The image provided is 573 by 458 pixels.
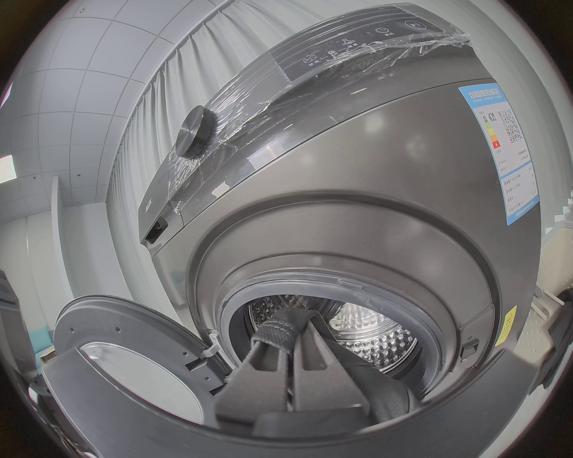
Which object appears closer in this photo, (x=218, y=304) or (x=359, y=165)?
(x=359, y=165)

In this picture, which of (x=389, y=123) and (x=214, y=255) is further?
(x=214, y=255)

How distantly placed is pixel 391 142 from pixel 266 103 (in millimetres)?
97

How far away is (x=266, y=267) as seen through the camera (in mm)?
158

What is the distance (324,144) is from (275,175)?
0.04 m

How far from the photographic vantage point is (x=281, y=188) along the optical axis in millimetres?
121

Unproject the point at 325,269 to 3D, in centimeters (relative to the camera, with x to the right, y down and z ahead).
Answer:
(3.4, 3.6, 13.2)

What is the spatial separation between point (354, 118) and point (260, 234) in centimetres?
12.6

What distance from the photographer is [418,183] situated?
0.270 ft

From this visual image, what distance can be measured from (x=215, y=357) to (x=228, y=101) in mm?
410

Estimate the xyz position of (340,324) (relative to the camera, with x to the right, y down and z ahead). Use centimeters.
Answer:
(17.4, 31.5, 44.3)

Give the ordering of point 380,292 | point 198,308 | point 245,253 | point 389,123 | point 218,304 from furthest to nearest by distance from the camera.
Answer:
point 198,308
point 218,304
point 245,253
point 380,292
point 389,123

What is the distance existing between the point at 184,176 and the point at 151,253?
0.811 feet

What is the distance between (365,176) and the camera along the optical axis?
0.314 feet

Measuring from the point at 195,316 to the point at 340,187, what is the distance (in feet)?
1.08

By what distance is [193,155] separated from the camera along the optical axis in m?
0.14

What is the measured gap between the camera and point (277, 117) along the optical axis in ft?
0.35

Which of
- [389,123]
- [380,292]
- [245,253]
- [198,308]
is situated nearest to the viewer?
[389,123]

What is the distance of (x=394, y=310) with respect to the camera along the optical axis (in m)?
0.11

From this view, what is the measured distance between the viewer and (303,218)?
12.8cm

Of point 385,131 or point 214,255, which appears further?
point 214,255

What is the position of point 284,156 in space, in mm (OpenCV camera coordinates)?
(-2, -55, 113)

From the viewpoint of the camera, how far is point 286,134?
0.11 meters
